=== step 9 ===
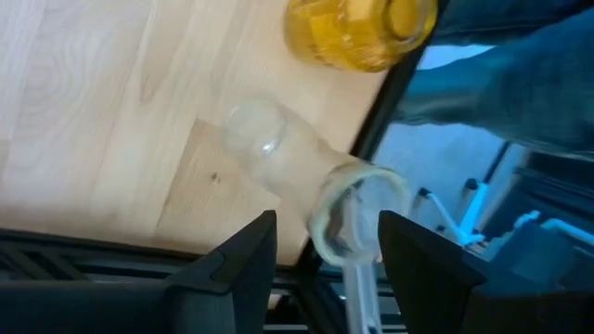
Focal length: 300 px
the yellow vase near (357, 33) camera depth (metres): 0.168
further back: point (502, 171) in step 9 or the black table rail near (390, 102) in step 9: point (502, 171) in step 9
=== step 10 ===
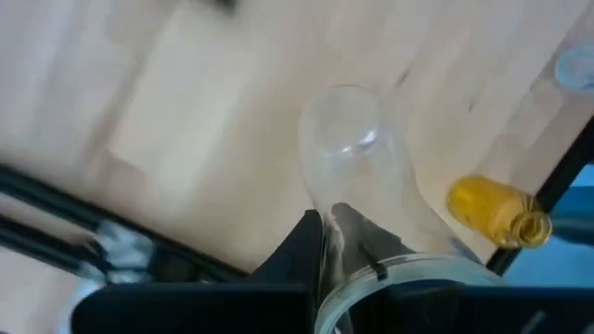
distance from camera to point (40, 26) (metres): 0.277
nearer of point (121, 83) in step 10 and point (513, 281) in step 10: point (121, 83) in step 10
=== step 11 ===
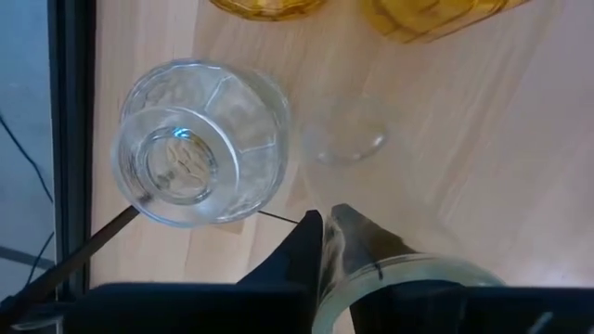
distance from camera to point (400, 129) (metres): 0.184
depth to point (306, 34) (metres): 0.168
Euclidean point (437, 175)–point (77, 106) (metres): 0.268
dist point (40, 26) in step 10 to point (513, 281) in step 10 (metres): 0.613
